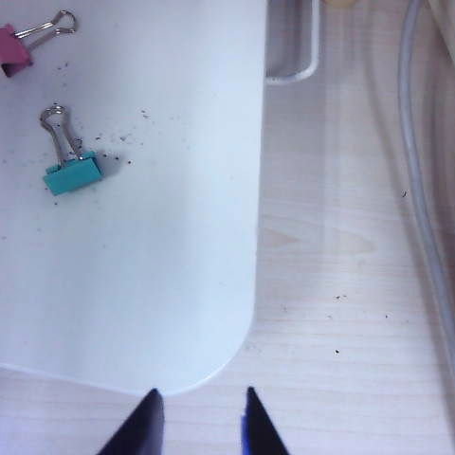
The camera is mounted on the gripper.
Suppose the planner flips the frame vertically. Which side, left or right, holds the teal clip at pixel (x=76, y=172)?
left
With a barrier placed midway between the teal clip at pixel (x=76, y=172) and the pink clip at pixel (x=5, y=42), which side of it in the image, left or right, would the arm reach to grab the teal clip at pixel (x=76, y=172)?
right
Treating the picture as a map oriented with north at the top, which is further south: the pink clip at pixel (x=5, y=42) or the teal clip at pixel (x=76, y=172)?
the teal clip
